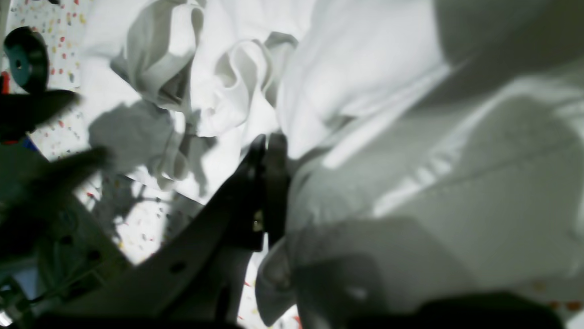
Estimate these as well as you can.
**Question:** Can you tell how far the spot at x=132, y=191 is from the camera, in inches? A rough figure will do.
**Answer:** about 15 inches

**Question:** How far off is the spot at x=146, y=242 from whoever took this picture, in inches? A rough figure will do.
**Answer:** about 15 inches

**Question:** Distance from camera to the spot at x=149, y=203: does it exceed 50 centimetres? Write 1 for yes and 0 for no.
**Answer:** 0

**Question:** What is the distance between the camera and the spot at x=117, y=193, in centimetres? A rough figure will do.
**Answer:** about 39 centimetres

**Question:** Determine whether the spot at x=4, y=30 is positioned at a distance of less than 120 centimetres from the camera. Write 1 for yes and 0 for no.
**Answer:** 1

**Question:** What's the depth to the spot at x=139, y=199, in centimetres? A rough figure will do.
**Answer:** about 37 centimetres

